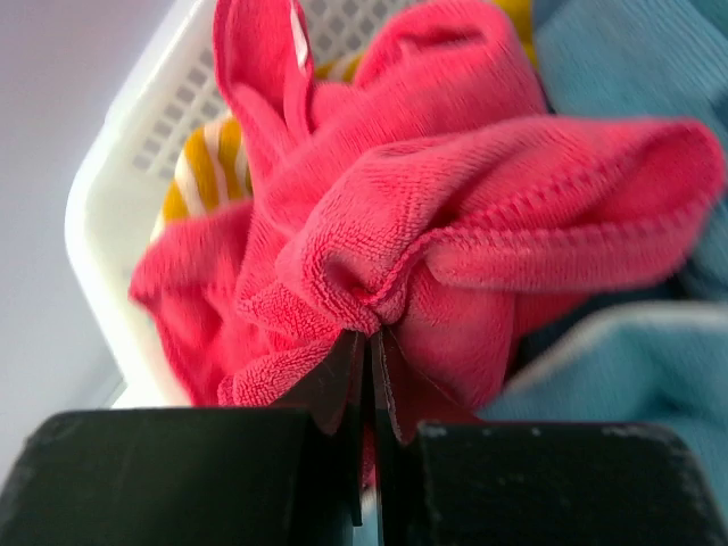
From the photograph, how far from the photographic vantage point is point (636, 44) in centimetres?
12.0

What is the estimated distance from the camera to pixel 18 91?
0.180 m

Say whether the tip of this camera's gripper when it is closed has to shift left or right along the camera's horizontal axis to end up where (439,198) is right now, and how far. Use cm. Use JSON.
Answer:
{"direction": "right", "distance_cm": 1.8}

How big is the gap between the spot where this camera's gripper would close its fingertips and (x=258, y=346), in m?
0.043

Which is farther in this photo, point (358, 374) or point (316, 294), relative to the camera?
point (316, 294)

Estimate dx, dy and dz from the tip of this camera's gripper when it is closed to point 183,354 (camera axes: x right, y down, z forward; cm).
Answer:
(-7.8, 1.3, 3.8)

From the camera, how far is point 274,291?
13.8 cm

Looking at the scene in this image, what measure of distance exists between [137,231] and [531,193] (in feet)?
0.626

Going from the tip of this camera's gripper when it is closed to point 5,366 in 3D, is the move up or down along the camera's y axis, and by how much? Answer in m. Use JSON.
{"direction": "down", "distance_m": 0.038}

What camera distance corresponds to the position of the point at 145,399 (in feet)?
0.593

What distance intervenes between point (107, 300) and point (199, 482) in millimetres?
201

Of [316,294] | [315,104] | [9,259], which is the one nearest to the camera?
[316,294]

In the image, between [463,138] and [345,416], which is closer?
[345,416]

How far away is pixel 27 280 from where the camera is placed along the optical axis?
0.246 m

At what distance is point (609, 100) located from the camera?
128 millimetres

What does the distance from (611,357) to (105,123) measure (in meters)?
0.227

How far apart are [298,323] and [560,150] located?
85mm

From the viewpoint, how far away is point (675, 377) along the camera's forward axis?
0.389 ft

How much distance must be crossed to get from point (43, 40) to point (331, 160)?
133mm

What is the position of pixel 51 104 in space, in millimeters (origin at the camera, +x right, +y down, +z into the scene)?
(-138, -76, 190)

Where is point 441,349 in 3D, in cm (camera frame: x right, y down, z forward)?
(1.9, 1.9, 12.4)

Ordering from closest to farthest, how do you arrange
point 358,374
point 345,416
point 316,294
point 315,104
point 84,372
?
point 345,416, point 358,374, point 316,294, point 315,104, point 84,372

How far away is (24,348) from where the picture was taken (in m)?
0.281

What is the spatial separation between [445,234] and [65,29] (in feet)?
0.576

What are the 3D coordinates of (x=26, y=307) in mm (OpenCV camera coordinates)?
(-203, 16, 259)

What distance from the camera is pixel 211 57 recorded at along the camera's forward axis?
0.198 meters

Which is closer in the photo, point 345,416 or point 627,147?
point 345,416
